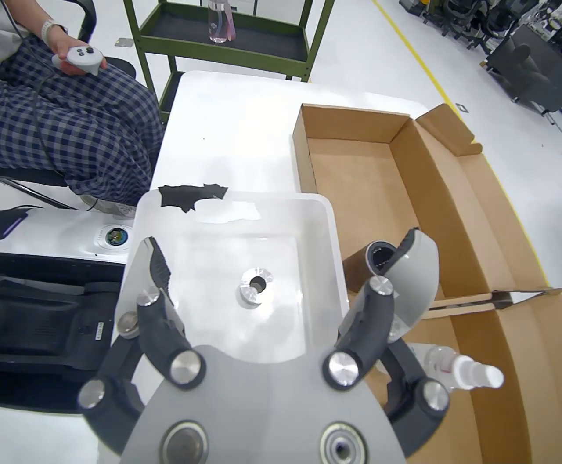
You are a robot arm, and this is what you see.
Operator: What's the depth of the spot at (x=156, y=57) in this frame?
Robot: Its depth is about 128.1 cm.
Operator: depth check: the spot at (x=177, y=240) beyond the spot at (x=286, y=195)?
Robot: yes
Operator: Which is the far one, the spot at (x=469, y=115) or the spot at (x=476, y=418)?
Robot: The spot at (x=469, y=115) is further.
Operator: Let me check the distance from the spot at (x=286, y=195) to the spot at (x=476, y=418).
Robot: Approximately 38.1 cm.
Operator: Work out how far the spot at (x=303, y=97) is from the camera's viewpoint.
Robot: Approximately 44.4 cm.
Operator: Estimate the distance from the camera to the spot at (x=423, y=69).
Robot: Its depth is about 176.7 cm.
Operator: How far from the spot at (x=156, y=57) is the spot at (x=469, y=115)?
Robot: ~238.5 cm
